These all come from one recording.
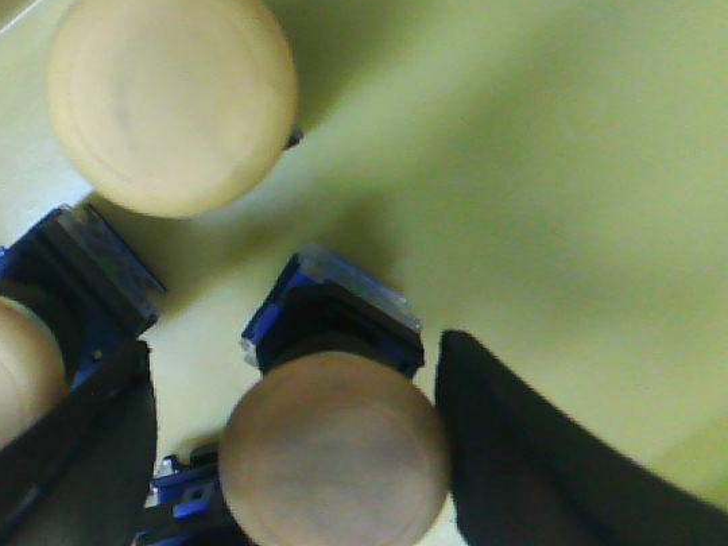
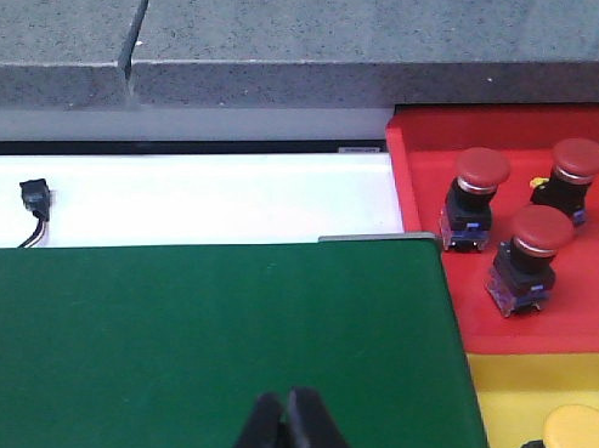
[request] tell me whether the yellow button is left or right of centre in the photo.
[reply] right
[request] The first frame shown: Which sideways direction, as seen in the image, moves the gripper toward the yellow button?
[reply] left
